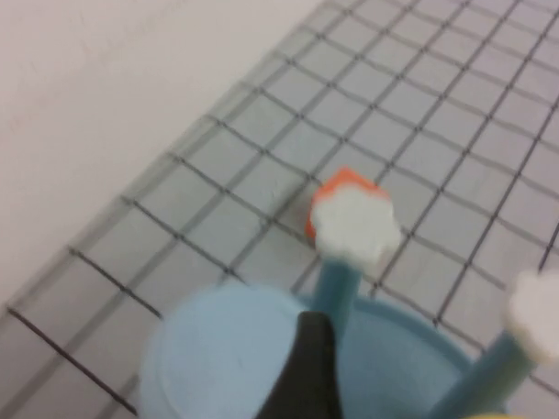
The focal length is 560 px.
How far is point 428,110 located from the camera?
0.593 metres

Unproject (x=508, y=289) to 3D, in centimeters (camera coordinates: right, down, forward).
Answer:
(18.7, 6.5, 46.0)

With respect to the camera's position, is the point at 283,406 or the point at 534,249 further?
the point at 534,249

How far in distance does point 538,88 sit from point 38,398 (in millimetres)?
573

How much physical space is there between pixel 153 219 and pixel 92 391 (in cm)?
15.2

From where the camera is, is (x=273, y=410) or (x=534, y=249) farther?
(x=534, y=249)

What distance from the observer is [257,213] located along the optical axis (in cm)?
49.3

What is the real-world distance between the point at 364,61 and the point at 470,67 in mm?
119

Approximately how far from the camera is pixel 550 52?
2.148 feet

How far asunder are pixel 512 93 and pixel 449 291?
0.278 m

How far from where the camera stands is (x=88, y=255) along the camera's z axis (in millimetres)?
460

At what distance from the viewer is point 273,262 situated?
45.9 cm

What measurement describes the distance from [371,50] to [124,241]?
0.367 meters

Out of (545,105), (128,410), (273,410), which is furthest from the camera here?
(545,105)

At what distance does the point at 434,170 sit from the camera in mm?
540

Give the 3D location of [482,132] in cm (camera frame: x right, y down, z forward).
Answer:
(20.7, -7.9, 57.6)

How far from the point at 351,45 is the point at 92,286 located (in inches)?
15.95

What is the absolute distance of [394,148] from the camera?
1.822 ft

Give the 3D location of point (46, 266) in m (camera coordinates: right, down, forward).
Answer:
(-0.187, 0.046, 0.451)

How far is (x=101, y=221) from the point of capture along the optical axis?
1.579ft

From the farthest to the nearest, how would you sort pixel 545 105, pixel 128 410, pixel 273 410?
pixel 545 105 > pixel 128 410 > pixel 273 410

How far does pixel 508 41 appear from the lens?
66.7cm
